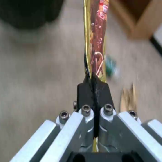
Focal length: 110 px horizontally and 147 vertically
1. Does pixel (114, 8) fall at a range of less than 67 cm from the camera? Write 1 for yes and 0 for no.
0
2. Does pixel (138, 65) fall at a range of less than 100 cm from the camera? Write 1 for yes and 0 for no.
1
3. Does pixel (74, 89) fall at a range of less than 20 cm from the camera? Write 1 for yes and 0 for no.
0
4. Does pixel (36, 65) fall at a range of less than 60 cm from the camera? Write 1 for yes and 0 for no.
1
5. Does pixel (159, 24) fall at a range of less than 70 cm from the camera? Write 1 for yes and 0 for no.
0
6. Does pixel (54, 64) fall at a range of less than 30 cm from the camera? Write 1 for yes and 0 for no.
0
